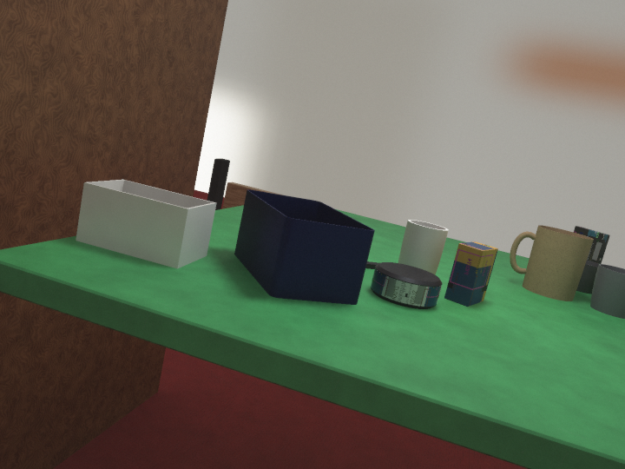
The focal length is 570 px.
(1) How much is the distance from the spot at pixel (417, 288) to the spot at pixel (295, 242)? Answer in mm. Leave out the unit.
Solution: 171
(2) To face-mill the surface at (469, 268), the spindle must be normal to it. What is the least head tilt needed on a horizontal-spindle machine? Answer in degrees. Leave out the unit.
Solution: 0
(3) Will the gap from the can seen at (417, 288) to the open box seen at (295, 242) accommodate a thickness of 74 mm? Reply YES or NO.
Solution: NO.
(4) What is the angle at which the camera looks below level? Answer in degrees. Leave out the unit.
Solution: 10
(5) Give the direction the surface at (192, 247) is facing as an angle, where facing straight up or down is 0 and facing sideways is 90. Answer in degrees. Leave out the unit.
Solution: 90
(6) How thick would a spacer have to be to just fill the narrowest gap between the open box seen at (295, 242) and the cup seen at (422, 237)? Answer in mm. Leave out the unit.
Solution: 121
